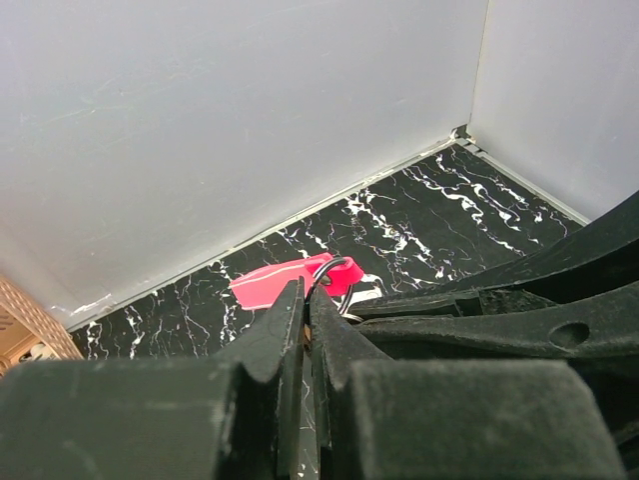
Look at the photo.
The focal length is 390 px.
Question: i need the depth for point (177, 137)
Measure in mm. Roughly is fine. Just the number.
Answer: 542

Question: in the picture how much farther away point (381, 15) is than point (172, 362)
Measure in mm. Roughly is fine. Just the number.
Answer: 533

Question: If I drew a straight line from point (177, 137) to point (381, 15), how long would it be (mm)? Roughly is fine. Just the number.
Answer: 345

